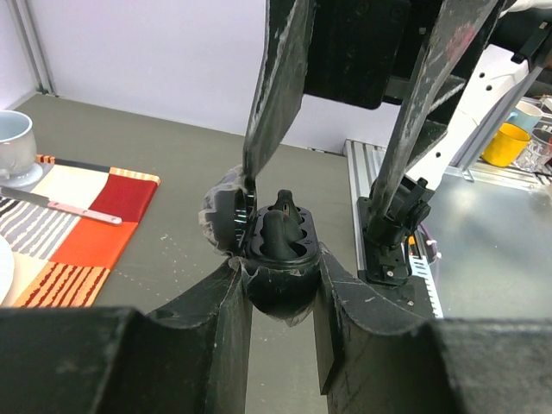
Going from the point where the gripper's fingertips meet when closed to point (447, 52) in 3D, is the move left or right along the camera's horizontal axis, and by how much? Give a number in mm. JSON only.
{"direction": "right", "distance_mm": 53}

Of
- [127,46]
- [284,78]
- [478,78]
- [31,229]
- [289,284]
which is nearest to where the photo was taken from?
[289,284]

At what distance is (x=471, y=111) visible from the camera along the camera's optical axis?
0.435m

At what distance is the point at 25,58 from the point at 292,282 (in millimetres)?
906

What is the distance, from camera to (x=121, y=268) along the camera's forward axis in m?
0.469

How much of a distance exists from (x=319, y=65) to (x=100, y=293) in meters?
0.416

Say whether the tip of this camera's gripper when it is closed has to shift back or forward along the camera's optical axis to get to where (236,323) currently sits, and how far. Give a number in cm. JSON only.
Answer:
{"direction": "back", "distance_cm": 6.3}

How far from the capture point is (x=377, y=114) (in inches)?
30.89

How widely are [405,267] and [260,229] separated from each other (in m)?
0.499

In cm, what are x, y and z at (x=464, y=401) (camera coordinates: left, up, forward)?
(-1.6, -1.6, 2.8)

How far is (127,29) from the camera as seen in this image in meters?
0.688

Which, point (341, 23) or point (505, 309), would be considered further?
point (505, 309)

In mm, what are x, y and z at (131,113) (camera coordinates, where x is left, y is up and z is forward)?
(331, 209, 743)

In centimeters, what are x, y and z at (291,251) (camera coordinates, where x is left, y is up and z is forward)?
(-0.3, -1.4, 10.7)

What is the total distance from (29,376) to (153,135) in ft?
2.403

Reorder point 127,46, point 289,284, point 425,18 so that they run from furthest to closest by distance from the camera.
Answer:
point 127,46, point 425,18, point 289,284

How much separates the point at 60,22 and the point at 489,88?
804mm

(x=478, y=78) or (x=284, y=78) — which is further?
(x=478, y=78)

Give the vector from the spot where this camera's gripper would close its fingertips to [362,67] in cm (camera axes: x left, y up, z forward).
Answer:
(-3.8, 8.5, 1.0)

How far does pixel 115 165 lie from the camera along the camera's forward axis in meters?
0.616

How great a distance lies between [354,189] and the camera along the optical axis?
0.696 meters

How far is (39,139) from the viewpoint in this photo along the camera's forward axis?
62.7 centimetres

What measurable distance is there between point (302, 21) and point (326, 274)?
0.094 meters

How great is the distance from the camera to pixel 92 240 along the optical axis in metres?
0.489

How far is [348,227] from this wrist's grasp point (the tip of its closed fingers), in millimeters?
482

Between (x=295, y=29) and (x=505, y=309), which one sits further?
(x=505, y=309)

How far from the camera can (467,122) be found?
17.33 inches
